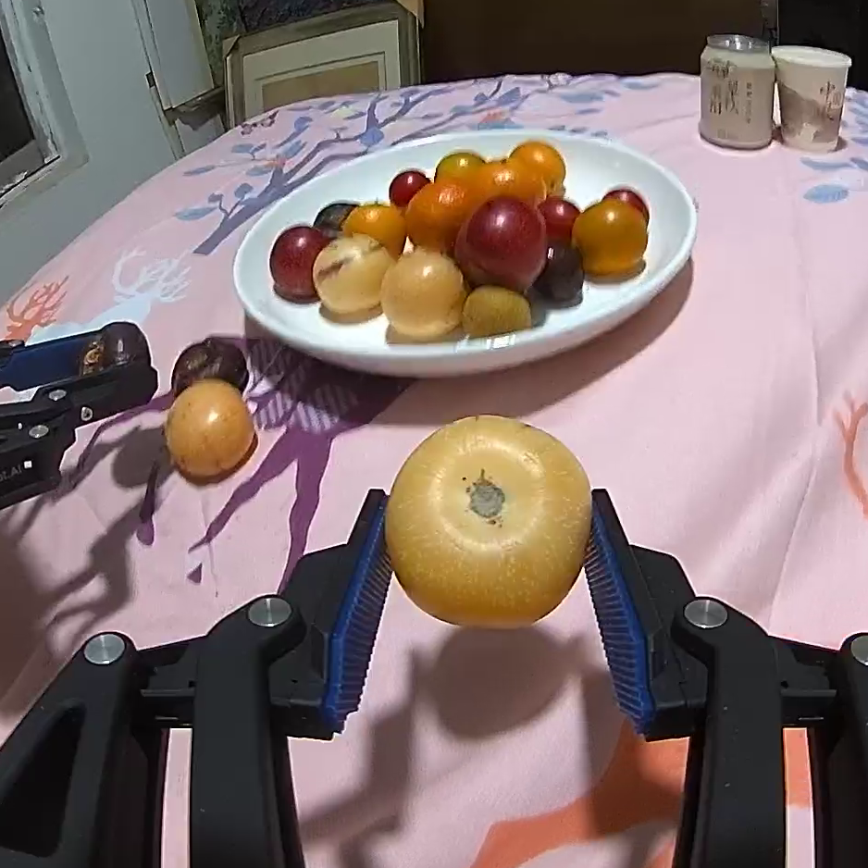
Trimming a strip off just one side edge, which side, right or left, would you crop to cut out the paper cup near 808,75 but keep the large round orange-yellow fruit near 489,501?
right

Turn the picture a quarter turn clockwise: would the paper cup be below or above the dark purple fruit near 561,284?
below

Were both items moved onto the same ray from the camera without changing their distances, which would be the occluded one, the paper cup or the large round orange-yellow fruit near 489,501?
the paper cup

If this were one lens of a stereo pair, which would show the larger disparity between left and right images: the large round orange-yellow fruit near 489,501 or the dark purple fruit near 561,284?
the large round orange-yellow fruit

